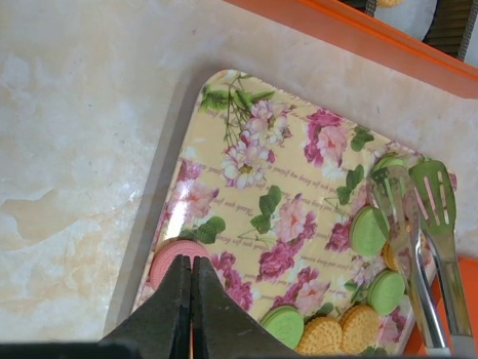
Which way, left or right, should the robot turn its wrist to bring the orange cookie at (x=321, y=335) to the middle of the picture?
right
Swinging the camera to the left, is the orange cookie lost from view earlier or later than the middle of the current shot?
earlier
